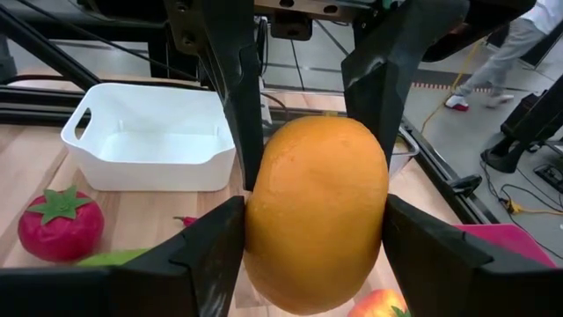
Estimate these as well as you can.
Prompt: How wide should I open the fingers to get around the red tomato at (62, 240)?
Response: Maybe 0.068 meters.

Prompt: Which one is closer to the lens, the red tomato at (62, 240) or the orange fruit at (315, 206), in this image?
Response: The orange fruit is closer to the camera.

